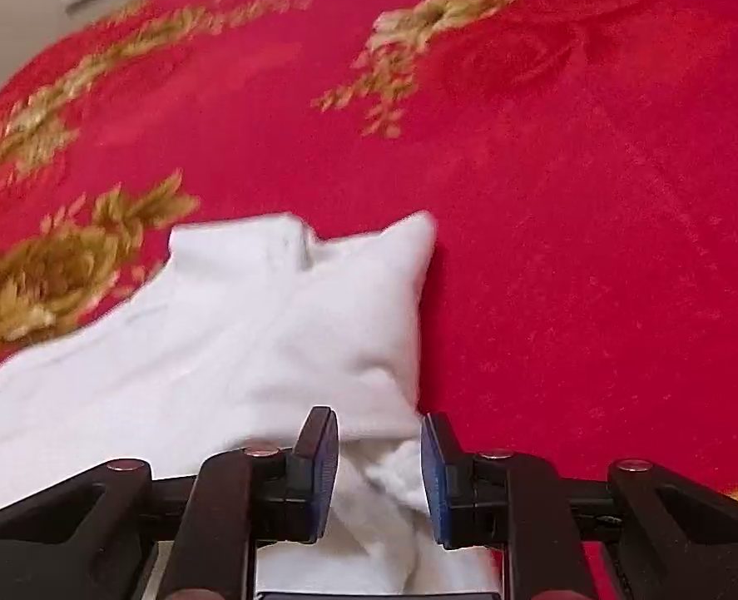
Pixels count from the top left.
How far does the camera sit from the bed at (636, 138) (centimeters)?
34.1 cm

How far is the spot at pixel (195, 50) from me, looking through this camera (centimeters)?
75.4 cm

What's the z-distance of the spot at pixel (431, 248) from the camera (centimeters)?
30.9 cm

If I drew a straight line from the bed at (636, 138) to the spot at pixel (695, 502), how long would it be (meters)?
0.313 m

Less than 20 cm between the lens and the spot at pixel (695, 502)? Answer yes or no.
Yes

